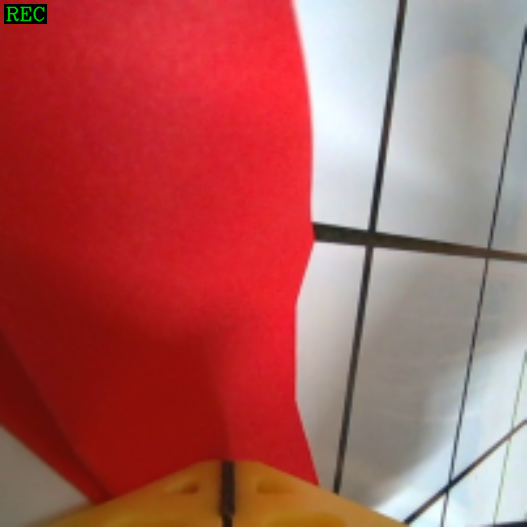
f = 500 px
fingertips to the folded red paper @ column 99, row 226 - 5.4 cm.
